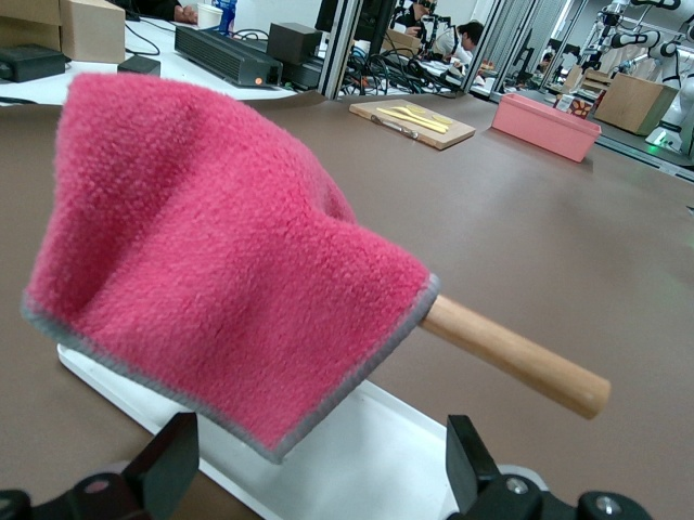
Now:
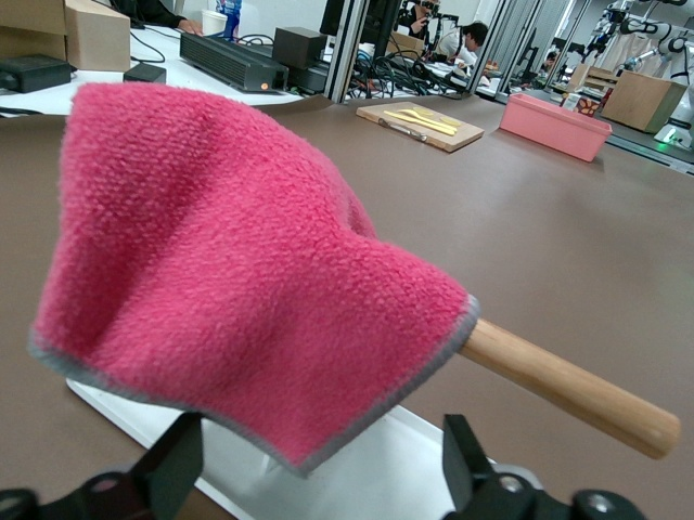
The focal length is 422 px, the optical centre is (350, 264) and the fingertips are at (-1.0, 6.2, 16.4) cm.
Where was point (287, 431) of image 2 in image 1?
[262, 413]
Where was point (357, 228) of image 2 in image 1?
[336, 215]
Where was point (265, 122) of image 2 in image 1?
[246, 114]
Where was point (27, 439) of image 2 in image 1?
[21, 408]
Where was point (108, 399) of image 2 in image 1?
[100, 373]
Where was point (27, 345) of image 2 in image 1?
[20, 307]
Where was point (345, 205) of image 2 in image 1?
[321, 191]
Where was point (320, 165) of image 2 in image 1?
[297, 153]
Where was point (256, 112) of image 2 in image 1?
[239, 104]
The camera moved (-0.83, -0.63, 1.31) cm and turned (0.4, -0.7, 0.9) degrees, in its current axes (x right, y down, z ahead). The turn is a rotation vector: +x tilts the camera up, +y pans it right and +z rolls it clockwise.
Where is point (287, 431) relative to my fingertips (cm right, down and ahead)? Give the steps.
In image 1: (262, 413)
Lens distortion: small
Corrected for the turn = (262, 413) rotated by (-0.4, 0.7, -0.9) degrees = (270, 417)
Parallax in x = 270 - 287 = -17 px
Pixels from centre = 270 - 350 = -80 px
Depth = (focal length * move right - pixels from centre * move ahead) / parallax = (422 * (-0.83) - (-80) * 1.31) / (-17) = (-350.26 - (-104.8)) / (-17) = -245.46 / (-17) = 14.4 cm
Right of the camera = (x - centre x) * depth / focal length = (287 - 350) * 14.4 / 422 = -2.1 cm
Down from the camera = (y - centre y) * depth / focal length = (431 - 264) * 14.4 / 422 = 5.7 cm
From the fingertips = (right, down, depth) - fingertips = (-2.1, 5.7, 14.4) - (-1.0, 6.2, 16.4) = (-1.1, -0.5, -2.0) cm
Between the fingers? yes
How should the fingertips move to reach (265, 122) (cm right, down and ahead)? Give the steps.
In image 1: (246, 114)
Lens distortion: small
Corrected for the turn = (246, 114) rotated by (-0.4, 0.7, -0.9) degrees = (249, 119)
Parallax in x = 249 - 265 = -16 px
Pixels from centre = 249 - 350 = -101 px
Depth = (focal length * move right - pixels from centre * move ahead) / parallax = (422 * (-0.83) - (-101) * 1.31) / (-16) = (-350.26 - (-132.31)) / (-16) = -217.95 / (-16) = 13.6 cm
Right of the camera = (x - centre x) * depth / focal length = (265 - 350) * 13.6 / 422 = -2.7 cm
Down from the camera = (y - centre y) * depth / focal length = (122 - 264) * 13.6 / 422 = -4.6 cm
From the fingertips = (right, down, depth) - fingertips = (-2.7, -4.6, 13.6) - (-1.0, 6.2, 16.4) = (-1.7, -10.8, -2.8) cm
Between the fingers? no
